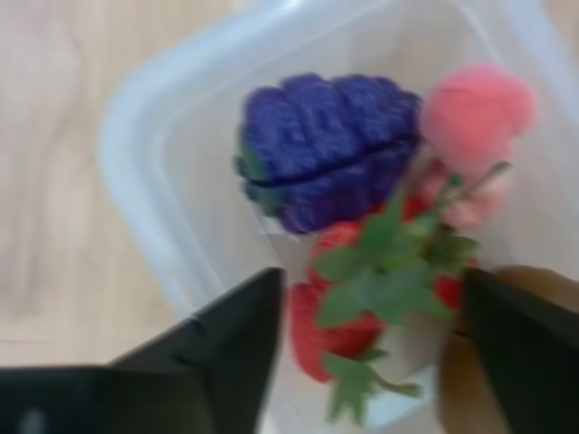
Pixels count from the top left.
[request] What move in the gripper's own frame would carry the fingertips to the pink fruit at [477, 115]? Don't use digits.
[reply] Three centimetres right, five centimetres up, one centimetre forward
